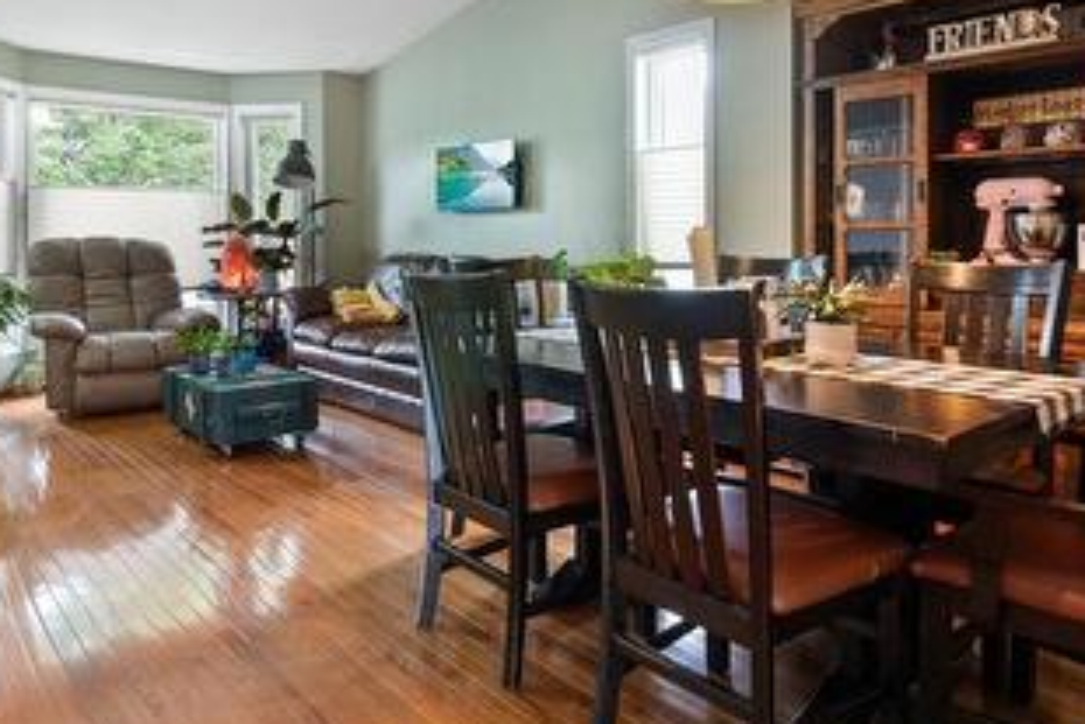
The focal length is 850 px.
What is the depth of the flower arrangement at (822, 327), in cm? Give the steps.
Edges: (826, 279), (826, 363)
True span ~ 21.4 cm
Apparent span = 363 - 279 = 84 px
Distance from the camera = focal length * true span / apparent span = 850 * 21.4 / 84 = 216.5 cm
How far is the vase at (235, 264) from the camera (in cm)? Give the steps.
Edges: (235, 230), (234, 292)
True span ~ 36.1 cm
Apparent span = sqrt((235 - 234)**2 + (292 - 230)**2) = 62 px
Distance from the camera = focal length * true span / apparent span = 850 * 36.1 / 62 = 494.9 cm
